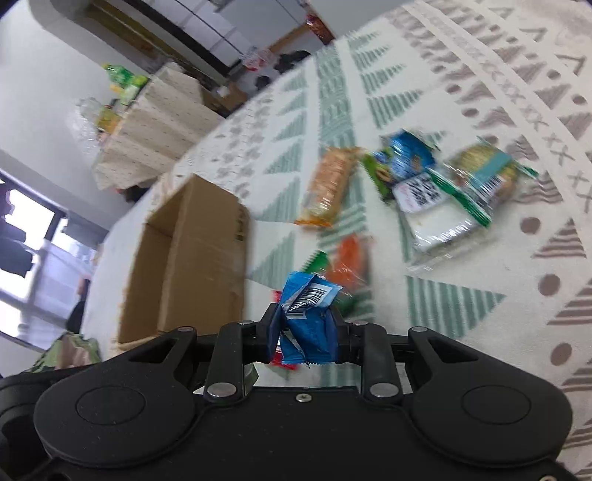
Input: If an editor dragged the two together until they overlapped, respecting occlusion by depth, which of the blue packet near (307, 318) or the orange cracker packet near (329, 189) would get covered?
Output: The orange cracker packet.
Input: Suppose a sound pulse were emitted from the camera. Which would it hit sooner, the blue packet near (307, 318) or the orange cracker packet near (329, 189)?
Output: The blue packet.
